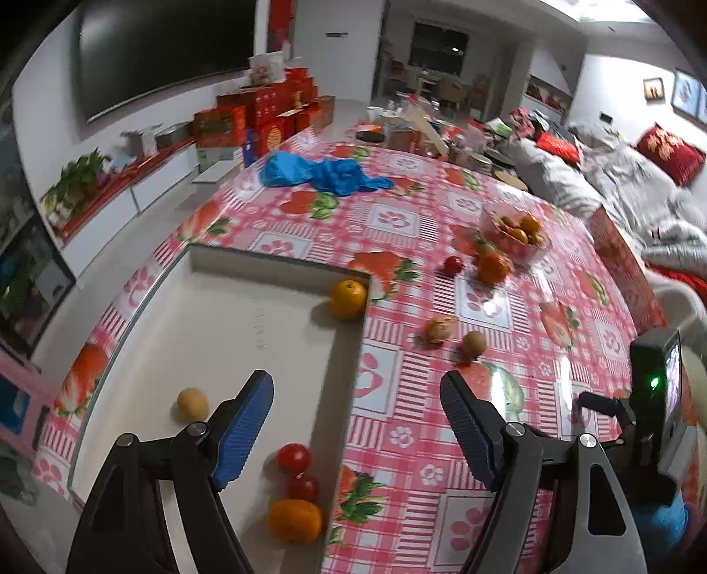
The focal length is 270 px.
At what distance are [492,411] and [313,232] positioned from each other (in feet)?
1.021

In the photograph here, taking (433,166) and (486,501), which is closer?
(486,501)

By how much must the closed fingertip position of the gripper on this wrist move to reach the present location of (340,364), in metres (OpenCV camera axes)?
(-0.013, 0.019, 0.097)

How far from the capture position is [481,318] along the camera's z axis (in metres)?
0.281

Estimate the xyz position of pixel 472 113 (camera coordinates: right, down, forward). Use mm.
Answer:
(2183, -3540, 3887)

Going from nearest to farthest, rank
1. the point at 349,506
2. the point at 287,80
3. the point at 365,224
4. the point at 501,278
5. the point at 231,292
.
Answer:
1. the point at 349,506
2. the point at 231,292
3. the point at 501,278
4. the point at 365,224
5. the point at 287,80

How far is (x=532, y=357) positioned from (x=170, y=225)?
5.153 feet

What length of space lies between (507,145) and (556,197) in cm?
111.0

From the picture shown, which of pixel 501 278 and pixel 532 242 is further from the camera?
pixel 532 242

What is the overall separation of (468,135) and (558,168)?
1.173 metres

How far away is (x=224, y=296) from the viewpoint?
25.9 cm

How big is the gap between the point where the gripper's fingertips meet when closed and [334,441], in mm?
90

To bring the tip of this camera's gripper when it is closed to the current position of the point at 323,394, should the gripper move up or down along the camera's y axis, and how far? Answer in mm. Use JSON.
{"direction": "down", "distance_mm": 39}

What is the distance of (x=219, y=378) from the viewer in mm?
204

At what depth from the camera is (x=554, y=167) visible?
1.336 meters

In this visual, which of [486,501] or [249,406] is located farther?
[486,501]

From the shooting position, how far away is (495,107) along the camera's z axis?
11.931 ft

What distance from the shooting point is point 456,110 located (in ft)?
12.140

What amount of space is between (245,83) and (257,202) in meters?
2.761

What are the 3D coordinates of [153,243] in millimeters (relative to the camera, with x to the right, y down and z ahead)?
(-1024, -295, 1076)

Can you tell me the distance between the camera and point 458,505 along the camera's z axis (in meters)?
0.158

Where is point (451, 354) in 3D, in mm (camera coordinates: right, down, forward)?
(92, 51, 249)

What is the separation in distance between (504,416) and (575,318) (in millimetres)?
218

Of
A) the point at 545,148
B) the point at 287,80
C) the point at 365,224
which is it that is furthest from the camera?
the point at 287,80

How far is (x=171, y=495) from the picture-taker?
0.132m

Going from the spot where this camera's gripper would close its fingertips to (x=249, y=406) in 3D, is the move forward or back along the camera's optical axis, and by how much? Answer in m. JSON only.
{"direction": "back", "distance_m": 0.044}

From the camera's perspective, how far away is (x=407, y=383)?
8.91 inches
